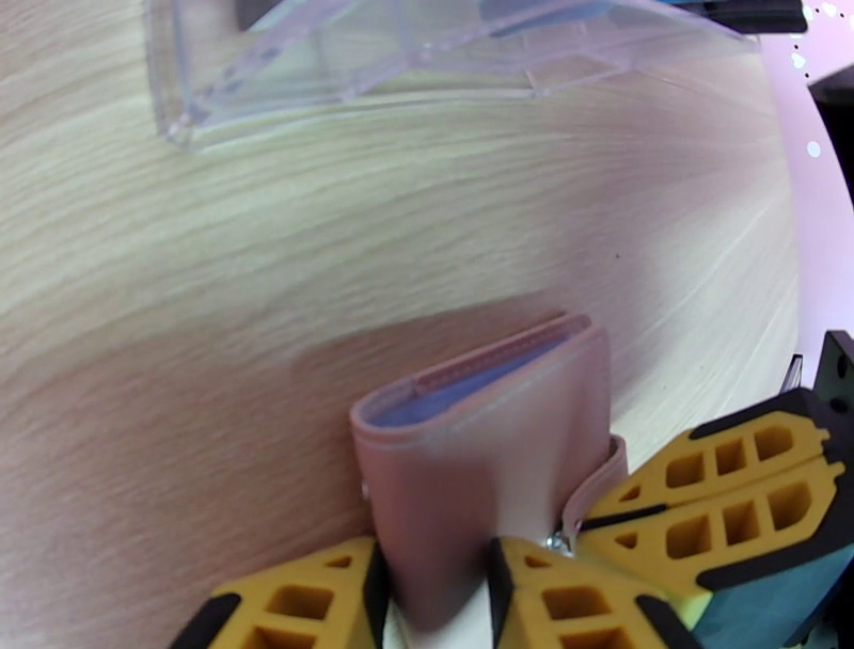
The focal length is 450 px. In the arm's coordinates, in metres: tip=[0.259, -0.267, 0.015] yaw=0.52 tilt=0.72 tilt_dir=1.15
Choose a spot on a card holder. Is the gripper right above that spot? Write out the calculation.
Card holder: at (480, 449)
Going straight down, the gripper lands at: (440, 553)
Error right in the image ≈ 0.002 m
Error up in the image ≈ 0.026 m
Image right, in the arm's axes = (cos(yaw), sin(yaw)) = (cos(0.52), sin(0.52)) = (0.868, 0.497)
Image up, in the arm's axes = (-sin(yaw), cos(yaw)) = (-0.497, 0.868)
Move = error right * image right + error up * image up = 0.002 * (0.868, 0.497) + 0.026 * (-0.497, 0.868) = (-0.011, 0.024) m
New position = tip + move = (0.259, -0.267) + (-0.011, 0.024) = (0.248, -0.243) m
Distance to move = sqrt((-0.011)^2 + 0.024^2) = 0.026 m
Lined up (within 0.02 m)? 0.026 >= 0.02, so no
